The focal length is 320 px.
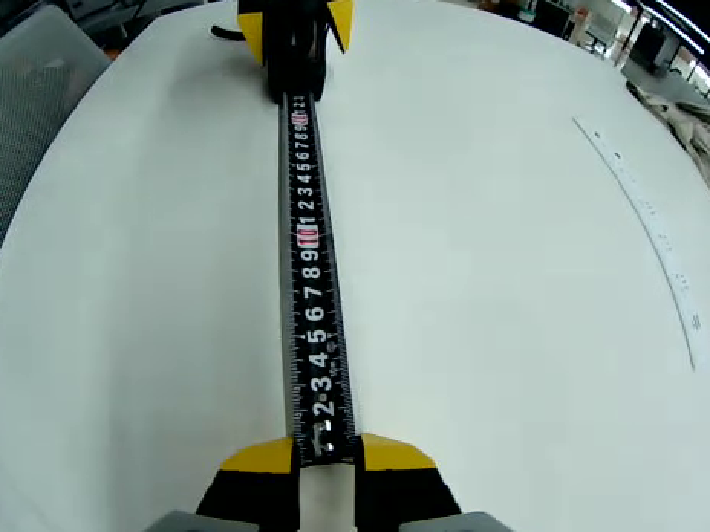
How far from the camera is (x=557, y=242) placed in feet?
0.619

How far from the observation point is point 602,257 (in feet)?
0.621

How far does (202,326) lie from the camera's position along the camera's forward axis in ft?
0.459

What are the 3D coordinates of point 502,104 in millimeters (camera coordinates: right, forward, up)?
(147, 268, 160)

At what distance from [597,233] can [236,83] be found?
326mm

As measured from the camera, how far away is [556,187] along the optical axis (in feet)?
0.711

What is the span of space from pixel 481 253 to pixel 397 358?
0.080 metres

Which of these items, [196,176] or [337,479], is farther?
[196,176]

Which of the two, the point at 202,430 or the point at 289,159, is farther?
the point at 289,159

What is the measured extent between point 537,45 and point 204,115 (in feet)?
1.990

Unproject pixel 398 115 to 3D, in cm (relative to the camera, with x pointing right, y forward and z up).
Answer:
(3.5, 23.2, 11.7)

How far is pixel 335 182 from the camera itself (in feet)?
0.622

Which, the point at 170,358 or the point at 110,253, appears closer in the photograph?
the point at 170,358

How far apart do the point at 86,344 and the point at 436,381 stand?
0.182 meters

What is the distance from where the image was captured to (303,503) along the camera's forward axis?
4.20 inches

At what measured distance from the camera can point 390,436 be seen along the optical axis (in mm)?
126

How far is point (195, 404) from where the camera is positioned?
0.400 feet

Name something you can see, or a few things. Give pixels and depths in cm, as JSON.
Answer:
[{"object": "blade", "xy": [311, 268], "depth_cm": 14.8}, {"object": "case", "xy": [293, 48], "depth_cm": 18.7}]
